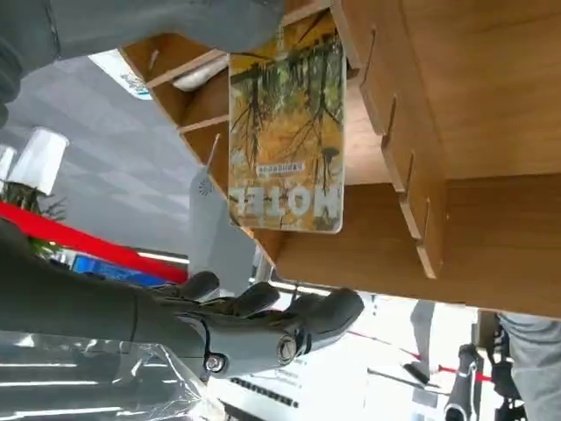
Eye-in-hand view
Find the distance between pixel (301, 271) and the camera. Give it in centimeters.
23.4 centimeters
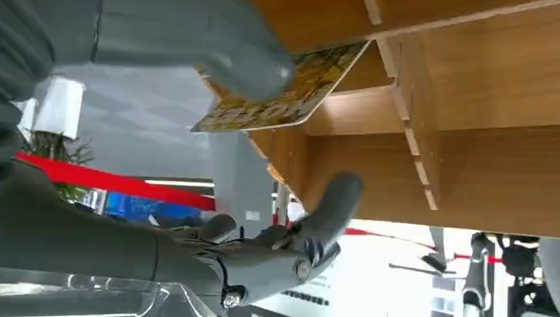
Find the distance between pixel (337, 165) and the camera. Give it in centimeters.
27.2 centimeters
